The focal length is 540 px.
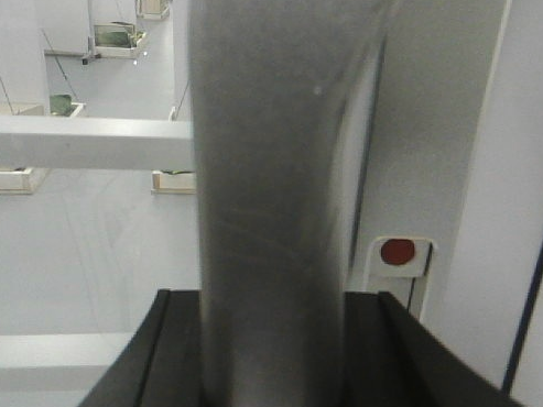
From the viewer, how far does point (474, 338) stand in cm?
25.6

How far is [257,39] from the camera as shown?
6.2 cm

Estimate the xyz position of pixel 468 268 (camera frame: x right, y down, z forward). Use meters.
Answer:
(0.090, 0.030, 0.249)

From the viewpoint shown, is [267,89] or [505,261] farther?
[505,261]

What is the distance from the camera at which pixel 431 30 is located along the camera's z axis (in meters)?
0.184

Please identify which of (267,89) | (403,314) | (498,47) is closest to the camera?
(267,89)

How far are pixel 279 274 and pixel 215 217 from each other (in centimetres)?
1.2

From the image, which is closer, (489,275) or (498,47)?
(498,47)

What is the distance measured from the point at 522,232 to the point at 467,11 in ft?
0.358

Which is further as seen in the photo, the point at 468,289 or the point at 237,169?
the point at 468,289

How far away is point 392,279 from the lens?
0.745 feet

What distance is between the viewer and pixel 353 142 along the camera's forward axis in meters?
0.201

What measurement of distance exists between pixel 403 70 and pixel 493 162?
0.072 meters

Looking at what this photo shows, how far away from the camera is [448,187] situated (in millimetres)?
208

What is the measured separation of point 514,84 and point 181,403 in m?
0.200

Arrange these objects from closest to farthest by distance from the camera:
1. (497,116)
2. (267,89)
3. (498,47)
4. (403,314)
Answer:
(267,89) → (403,314) → (498,47) → (497,116)

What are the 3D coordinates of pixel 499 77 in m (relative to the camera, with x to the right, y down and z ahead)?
(0.094, -0.052, 0.223)

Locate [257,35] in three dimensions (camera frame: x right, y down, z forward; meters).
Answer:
(-0.002, -0.019, 0.061)

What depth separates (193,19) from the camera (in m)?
0.063

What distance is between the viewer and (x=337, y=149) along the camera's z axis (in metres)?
0.067

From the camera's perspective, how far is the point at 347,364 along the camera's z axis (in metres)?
0.087

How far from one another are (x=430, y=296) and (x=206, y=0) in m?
0.193
